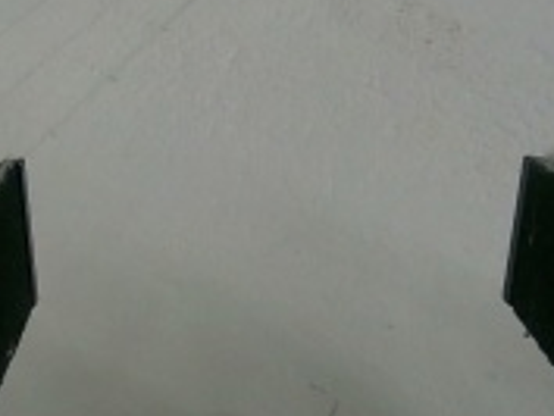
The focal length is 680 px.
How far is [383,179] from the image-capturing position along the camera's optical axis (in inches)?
6.54

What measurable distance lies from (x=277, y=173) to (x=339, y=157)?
0.053ft

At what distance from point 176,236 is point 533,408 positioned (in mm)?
80

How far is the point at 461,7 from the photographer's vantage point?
0.203 metres

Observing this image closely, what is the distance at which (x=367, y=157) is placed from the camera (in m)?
0.170

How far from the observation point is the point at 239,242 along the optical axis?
15.5cm

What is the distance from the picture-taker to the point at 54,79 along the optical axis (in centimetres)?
18.1

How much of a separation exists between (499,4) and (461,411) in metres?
0.123

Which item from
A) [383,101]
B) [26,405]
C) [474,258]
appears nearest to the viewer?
[26,405]

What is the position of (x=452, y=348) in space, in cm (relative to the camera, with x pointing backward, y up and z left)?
(-14.3, -2.8, -3.5)

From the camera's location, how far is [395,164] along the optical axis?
0.555 ft

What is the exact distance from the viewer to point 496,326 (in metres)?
0.146

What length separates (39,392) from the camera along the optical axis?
0.133 m

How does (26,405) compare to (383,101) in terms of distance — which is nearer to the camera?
(26,405)

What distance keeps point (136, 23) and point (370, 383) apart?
121 mm

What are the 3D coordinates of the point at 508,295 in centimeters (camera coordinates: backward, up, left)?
(-11.6, -1.4, -3.7)

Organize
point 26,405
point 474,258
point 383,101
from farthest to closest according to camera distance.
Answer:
point 383,101, point 474,258, point 26,405

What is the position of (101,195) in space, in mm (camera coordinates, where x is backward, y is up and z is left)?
(-160, 3, 42)

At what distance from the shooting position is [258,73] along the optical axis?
18.5 centimetres

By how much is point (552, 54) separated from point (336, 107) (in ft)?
0.207

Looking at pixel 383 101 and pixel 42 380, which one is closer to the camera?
pixel 42 380

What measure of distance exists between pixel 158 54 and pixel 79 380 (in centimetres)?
9.4

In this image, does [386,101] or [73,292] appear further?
[386,101]
